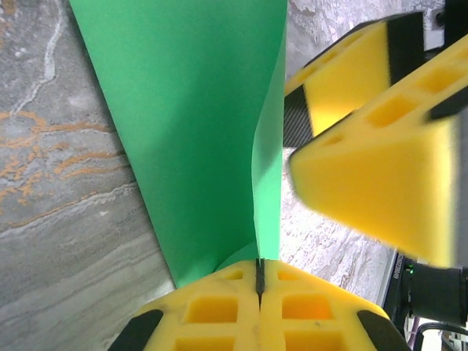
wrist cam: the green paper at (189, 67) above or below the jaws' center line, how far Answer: up by 5.6 cm
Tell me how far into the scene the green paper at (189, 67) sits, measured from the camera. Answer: 10.2 cm
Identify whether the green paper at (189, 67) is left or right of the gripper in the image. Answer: left
